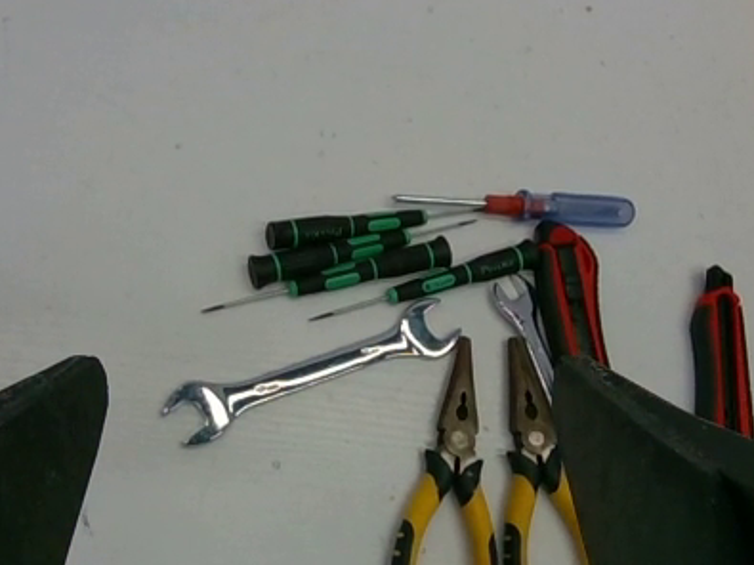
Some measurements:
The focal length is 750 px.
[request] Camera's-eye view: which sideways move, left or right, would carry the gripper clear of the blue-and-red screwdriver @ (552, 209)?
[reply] left
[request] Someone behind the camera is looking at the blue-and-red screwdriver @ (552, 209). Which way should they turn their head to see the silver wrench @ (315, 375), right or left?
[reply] left
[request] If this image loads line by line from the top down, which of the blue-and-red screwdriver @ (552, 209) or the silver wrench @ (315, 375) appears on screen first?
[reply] the blue-and-red screwdriver
